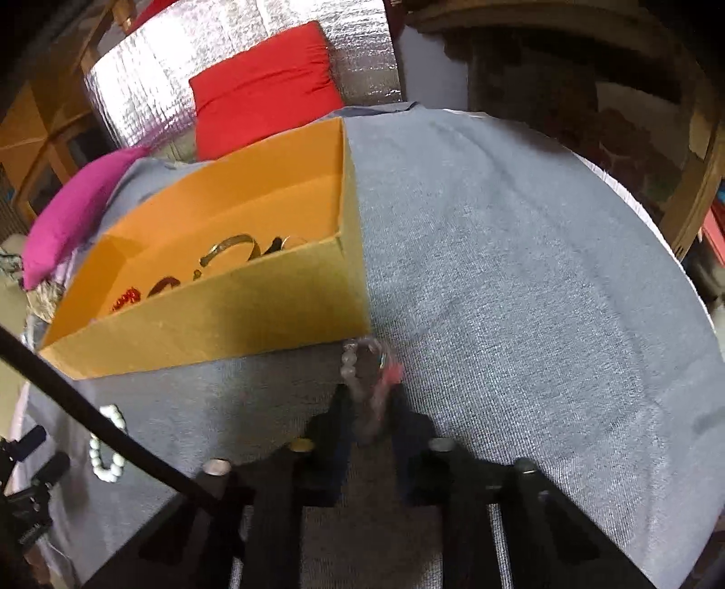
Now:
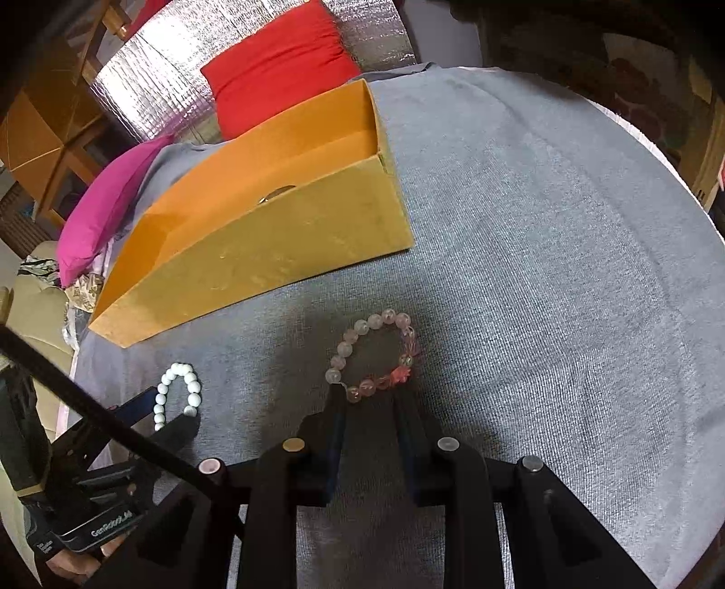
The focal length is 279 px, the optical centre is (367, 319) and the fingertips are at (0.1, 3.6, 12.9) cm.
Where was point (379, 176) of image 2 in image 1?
[334, 262]
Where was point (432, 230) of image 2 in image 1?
[394, 311]
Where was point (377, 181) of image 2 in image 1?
[331, 267]
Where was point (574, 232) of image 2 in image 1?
[554, 320]
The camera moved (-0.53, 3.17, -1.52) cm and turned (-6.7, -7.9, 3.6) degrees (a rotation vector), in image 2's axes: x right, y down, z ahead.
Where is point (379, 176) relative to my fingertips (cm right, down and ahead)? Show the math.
Match in image 1: (334, 262)
Lens distortion: too large to triangulate
Depth ≈ 11.0 cm
Right of the camera ≈ 0.6 cm
Down from the camera ≈ -6.2 cm
From the fingertips = (right, down, depth) - fingertips = (0.6, -6.2, 11.0) - (0.1, 3.6, 12.9) = (0.5, -9.8, -1.9) cm
Between the fingers? no
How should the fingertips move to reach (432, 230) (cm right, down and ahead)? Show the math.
Match in image 1: (394, 311)
Lens distortion: too large to triangulate
Depth ≈ 16.2 cm
Right of the camera ≈ 4.0 cm
Down from the camera ≈ -5.5 cm
From the fingertips = (right, down, depth) - fingertips = (4.0, -5.5, 16.2) - (0.1, 3.6, 12.9) = (3.9, -9.1, 3.3) cm
Between the fingers? no
